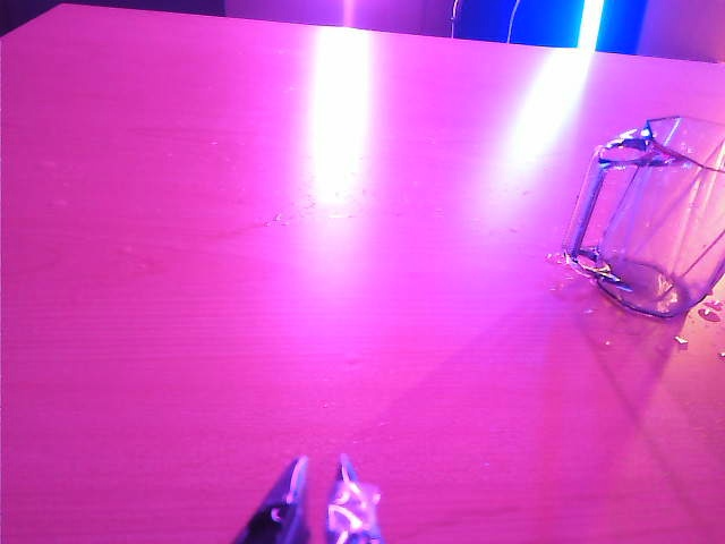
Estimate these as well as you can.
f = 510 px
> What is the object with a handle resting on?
The clear container with a handle is resting on the tabletop.
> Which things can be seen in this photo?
A tabletop, a clear container with a handle, gripper tips and glowing lights are in view.
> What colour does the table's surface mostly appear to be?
Bright pink or magenta
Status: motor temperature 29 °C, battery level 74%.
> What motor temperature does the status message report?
The motor temperature is reported as 29 °C.
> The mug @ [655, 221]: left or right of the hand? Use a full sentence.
To bring the tool in line with the mug @ [655, 221], nudge it right.
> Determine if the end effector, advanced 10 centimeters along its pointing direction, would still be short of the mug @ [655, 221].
Yes
